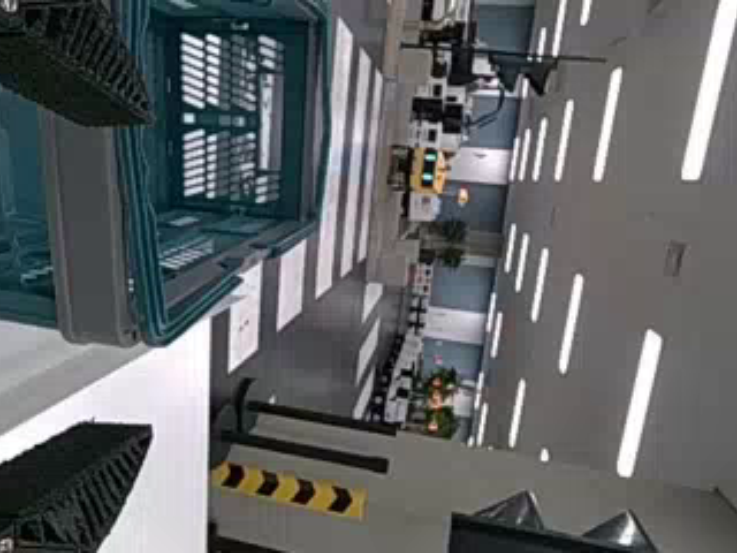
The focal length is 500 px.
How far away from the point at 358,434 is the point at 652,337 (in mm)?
2435

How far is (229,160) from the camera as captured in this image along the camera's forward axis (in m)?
0.490

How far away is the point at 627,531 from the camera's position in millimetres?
1749

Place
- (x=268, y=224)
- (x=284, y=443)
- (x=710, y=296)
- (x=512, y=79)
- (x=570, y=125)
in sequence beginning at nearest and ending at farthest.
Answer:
(x=268, y=224) < (x=284, y=443) < (x=710, y=296) < (x=512, y=79) < (x=570, y=125)

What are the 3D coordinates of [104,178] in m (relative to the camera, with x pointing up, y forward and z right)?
(0.040, 0.196, -0.107)

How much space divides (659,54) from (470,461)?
411.9 cm

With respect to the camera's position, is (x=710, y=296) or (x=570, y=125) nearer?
(x=710, y=296)

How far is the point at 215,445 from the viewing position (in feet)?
8.096

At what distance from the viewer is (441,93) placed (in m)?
8.756

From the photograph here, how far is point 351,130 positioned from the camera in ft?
15.320

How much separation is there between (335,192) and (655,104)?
300.2 cm

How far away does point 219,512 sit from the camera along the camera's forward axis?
2525mm

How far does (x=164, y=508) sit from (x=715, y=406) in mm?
3382

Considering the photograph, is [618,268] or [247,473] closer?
[247,473]

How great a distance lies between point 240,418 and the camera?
2765 mm

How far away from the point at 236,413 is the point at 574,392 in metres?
4.382

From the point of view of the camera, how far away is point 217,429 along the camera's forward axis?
2.460 m

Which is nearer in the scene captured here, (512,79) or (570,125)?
(512,79)

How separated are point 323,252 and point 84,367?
3.915 metres

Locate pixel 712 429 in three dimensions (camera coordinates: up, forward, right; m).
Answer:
(-0.898, 3.017, 2.010)

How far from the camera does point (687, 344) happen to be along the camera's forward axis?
344.6 centimetres

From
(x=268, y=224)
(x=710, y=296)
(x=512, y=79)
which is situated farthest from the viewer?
(x=512, y=79)

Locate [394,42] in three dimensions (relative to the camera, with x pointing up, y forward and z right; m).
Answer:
(2.788, 5.937, 0.308)
